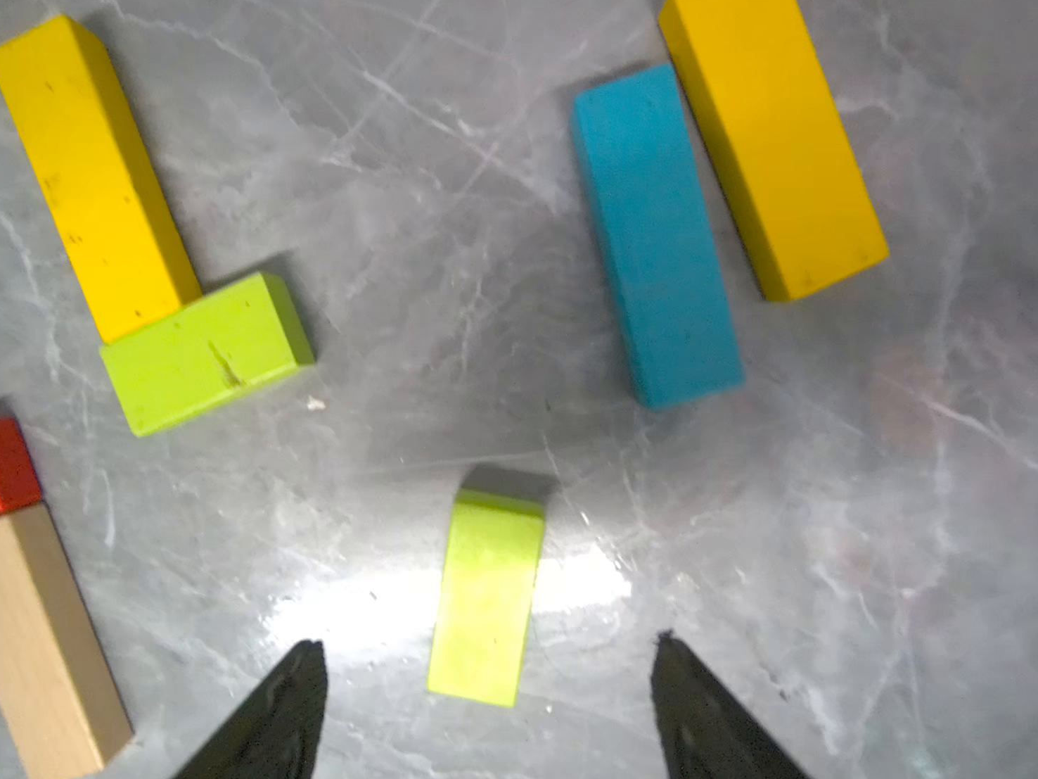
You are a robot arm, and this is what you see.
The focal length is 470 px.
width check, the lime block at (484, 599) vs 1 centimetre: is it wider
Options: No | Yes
Yes
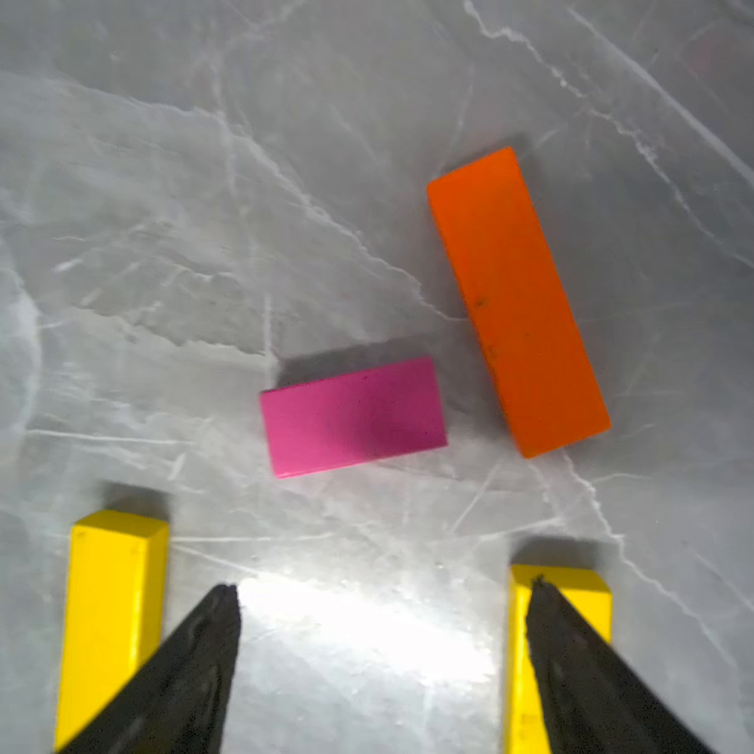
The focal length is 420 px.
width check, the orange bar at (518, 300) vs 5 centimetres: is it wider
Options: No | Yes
No
